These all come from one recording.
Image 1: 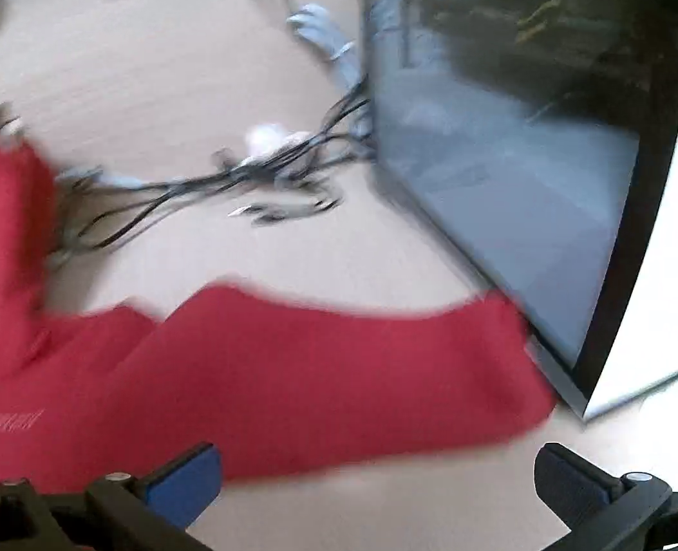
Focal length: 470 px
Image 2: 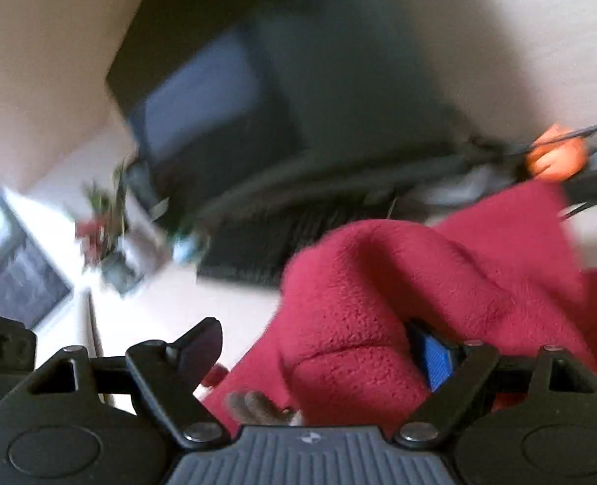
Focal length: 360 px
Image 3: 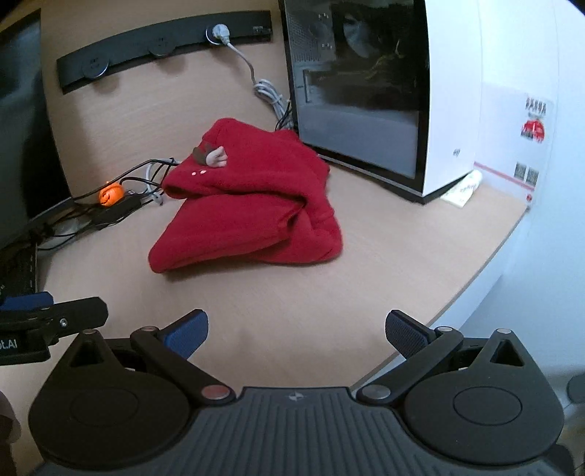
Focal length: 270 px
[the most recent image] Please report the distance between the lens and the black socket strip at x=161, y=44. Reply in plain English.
The black socket strip at x=161, y=44 sits 393 mm from the camera.
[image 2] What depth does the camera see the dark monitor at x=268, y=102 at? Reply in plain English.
The dark monitor at x=268, y=102 is at a depth of 404 mm.
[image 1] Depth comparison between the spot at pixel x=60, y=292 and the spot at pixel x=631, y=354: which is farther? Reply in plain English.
Of the spot at pixel x=60, y=292 and the spot at pixel x=631, y=354, the camera is farther from the spot at pixel x=60, y=292.
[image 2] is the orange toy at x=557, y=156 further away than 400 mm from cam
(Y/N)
N
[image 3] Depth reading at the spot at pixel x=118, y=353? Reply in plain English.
Measured from the camera, the spot at pixel x=118, y=353 is 73 mm away.
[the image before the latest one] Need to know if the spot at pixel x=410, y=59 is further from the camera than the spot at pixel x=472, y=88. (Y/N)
N
